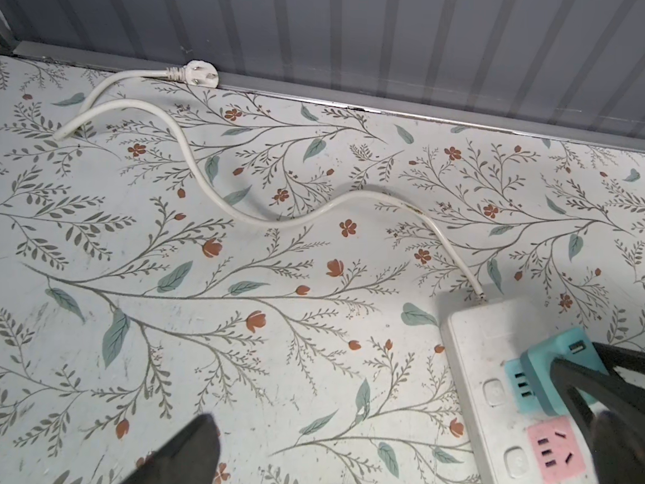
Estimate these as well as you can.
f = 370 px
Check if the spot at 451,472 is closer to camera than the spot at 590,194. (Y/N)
Y
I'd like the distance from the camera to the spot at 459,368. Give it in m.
About 0.270 m
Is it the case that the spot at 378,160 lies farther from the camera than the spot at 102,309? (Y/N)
Y
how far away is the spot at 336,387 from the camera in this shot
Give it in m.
About 0.296 m
